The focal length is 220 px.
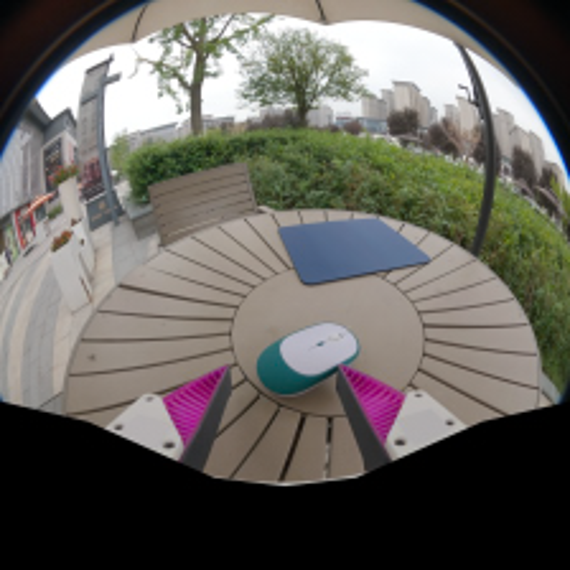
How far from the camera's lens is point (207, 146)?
2.662 metres

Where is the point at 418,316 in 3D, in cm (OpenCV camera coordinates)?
(17.3, 4.2, 25.0)

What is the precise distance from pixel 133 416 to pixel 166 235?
916mm

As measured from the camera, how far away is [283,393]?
6.95 inches

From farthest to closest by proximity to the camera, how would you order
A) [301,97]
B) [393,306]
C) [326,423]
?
[301,97]
[393,306]
[326,423]

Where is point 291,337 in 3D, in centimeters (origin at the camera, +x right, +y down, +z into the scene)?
(0.6, 5.1, 21.1)

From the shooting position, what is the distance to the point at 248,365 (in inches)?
8.49

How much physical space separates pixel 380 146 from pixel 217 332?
2.956m

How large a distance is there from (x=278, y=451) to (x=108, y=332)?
288 millimetres

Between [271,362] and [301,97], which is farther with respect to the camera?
[301,97]

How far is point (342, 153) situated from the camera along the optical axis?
2129 mm

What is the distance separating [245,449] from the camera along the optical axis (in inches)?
5.67

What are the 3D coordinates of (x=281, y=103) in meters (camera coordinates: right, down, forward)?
(-0.100, -4.401, 4.048)

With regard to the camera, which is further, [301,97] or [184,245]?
[301,97]

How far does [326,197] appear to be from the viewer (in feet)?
6.273

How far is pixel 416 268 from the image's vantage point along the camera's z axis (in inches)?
13.19

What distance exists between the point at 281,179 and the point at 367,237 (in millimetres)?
2027

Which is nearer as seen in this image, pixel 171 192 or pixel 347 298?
pixel 347 298

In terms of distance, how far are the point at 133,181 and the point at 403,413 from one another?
3524 millimetres

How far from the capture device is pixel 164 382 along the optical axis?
0.193 metres

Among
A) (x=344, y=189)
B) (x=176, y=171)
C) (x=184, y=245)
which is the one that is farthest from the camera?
(x=176, y=171)

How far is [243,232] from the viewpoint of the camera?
473mm

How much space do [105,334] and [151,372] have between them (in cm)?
12.6
